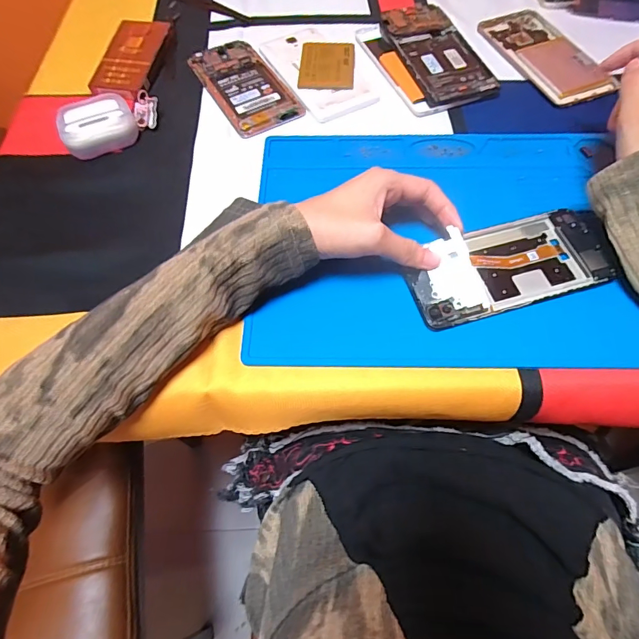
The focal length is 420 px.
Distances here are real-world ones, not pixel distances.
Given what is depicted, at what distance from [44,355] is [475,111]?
414 mm

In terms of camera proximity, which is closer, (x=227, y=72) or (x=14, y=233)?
(x=14, y=233)

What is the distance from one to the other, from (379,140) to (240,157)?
5.09 inches

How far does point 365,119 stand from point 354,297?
197 mm

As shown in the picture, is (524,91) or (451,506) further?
(524,91)

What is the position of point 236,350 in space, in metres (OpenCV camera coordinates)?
(-0.058, 0.022, 0.295)

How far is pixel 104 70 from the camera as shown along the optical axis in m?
0.43

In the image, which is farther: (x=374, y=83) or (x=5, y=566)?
(x=374, y=83)

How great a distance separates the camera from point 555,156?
0.37 meters

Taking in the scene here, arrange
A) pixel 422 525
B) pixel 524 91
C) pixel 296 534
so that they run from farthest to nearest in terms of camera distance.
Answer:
1. pixel 524 91
2. pixel 296 534
3. pixel 422 525

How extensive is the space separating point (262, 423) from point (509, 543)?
0.18 metres

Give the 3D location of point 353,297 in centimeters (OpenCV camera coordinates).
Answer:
(2.6, -1.7, 32.2)

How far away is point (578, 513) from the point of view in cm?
30.2

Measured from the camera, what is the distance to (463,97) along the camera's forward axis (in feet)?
1.33

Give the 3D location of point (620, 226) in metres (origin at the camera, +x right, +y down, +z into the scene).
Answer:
(0.212, -0.065, 0.298)

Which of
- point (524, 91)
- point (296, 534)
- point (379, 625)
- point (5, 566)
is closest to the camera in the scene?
point (5, 566)

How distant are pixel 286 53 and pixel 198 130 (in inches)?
5.45

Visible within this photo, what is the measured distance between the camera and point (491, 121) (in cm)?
40.3

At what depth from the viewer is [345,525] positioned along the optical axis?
0.30 metres

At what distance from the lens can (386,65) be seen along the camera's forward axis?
0.44 m

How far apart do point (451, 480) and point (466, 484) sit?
1.0 cm

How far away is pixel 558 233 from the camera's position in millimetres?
331

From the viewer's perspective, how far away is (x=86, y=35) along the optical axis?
47.0cm
